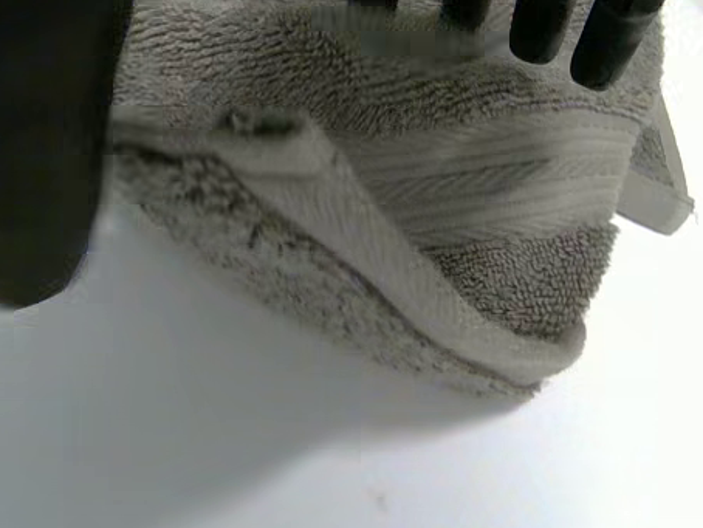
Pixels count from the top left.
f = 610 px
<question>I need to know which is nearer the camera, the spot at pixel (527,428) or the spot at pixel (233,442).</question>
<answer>spot at pixel (233,442)</answer>
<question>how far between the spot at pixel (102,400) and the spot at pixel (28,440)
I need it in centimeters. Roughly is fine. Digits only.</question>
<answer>2</answer>
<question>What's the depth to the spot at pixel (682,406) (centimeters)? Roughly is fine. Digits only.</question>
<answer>28</answer>
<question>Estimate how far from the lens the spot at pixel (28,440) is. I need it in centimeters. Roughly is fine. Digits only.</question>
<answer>19</answer>
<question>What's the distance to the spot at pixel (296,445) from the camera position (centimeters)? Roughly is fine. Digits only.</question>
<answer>22</answer>
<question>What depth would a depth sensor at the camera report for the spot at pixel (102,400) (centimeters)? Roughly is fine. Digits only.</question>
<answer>20</answer>
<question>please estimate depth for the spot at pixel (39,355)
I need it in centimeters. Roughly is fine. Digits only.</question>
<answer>20</answer>
